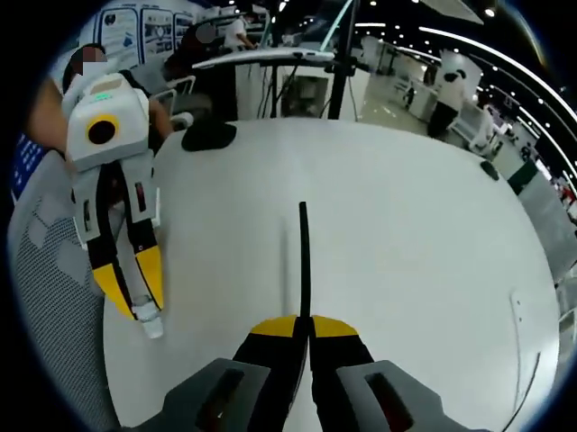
**Question:** Point (x=319, y=252) closer than 10 cm to the lens?
Options: Yes | No
**Answer:** No

**Question:** How far is point (x=375, y=185) from me, looking through this camera?
Options: 118 cm | 25 cm | 54 cm
**Answer:** 25 cm

**Question:** Distance of point (x=299, y=153) from the lens?
Options: 49 cm | 27 cm | 15 cm
**Answer:** 27 cm

